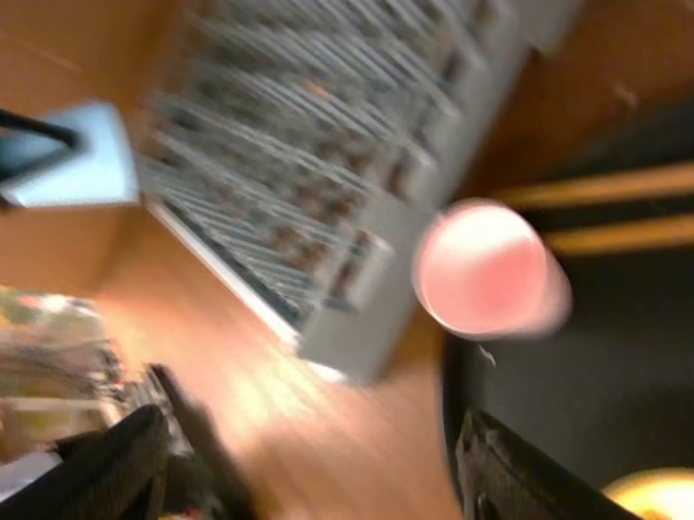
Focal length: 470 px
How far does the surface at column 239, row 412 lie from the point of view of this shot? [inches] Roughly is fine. ~21 in.
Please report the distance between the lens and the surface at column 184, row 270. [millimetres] ~680 mm.
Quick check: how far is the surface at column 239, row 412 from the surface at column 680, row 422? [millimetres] ~408 mm.
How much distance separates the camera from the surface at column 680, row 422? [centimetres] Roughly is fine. ~28 cm.
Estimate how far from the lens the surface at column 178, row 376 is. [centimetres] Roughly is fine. ~63 cm.
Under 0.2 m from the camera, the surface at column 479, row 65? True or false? False.
